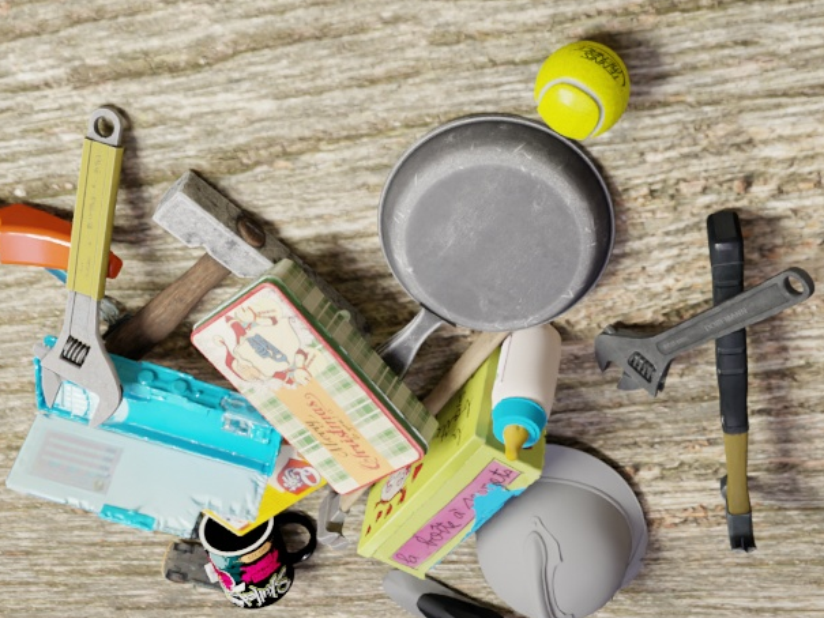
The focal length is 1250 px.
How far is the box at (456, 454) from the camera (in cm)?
115.6
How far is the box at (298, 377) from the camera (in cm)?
106.3
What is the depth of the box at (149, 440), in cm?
111.4
